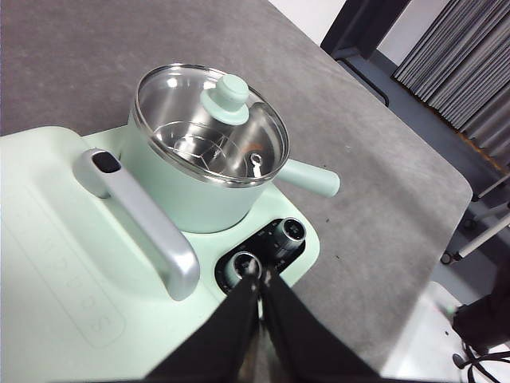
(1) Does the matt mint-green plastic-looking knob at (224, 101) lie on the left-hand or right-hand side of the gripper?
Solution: Left
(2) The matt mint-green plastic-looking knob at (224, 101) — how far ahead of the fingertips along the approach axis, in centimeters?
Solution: 23 centimeters
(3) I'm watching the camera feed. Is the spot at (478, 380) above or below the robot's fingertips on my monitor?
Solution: Below
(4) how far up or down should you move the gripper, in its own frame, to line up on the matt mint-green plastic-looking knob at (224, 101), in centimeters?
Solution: Up 3 centimeters
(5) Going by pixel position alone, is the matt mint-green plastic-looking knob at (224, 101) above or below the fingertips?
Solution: Above
